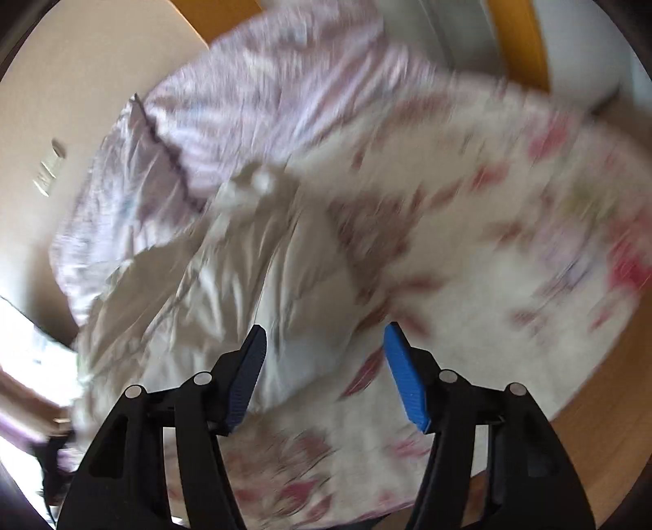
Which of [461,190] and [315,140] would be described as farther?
[315,140]

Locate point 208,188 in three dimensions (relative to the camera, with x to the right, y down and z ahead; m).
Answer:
(-0.235, -0.156, 0.450)

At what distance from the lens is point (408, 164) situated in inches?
11.38

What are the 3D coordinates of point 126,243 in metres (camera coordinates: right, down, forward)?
(-0.459, -0.052, 0.446)

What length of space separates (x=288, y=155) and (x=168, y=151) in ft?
0.888

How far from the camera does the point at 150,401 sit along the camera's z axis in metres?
0.063

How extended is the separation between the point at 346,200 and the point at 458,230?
0.144 metres

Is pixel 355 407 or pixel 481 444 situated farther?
pixel 355 407

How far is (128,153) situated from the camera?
38.3 cm

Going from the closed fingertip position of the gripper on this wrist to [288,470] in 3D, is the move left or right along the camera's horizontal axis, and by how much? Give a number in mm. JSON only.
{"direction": "left", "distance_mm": 29}

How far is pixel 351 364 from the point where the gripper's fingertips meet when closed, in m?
0.071

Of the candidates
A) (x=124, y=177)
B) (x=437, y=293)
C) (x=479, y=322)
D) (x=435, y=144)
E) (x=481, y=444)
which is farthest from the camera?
(x=124, y=177)

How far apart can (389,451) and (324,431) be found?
52mm

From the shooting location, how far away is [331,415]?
0.547ft

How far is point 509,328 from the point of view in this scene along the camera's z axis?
141 mm

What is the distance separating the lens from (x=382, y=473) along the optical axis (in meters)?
0.124

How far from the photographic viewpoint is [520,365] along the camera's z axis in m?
0.123

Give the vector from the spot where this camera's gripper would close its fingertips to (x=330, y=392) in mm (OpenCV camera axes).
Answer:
(3, 62, 49)

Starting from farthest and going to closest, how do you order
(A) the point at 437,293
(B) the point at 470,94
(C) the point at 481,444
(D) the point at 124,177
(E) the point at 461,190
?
(D) the point at 124,177, (B) the point at 470,94, (E) the point at 461,190, (A) the point at 437,293, (C) the point at 481,444

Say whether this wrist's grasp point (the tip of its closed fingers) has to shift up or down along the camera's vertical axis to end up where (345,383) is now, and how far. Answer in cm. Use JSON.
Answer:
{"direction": "down", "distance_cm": 5.3}

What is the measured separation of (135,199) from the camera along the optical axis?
0.415 m

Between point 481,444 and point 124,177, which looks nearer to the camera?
point 481,444

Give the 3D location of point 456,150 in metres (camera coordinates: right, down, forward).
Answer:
(0.167, -0.147, 0.265)

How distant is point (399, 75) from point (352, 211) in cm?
34.9

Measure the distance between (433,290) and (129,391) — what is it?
0.203 metres

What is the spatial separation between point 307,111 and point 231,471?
517 millimetres

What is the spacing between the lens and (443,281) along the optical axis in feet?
0.614
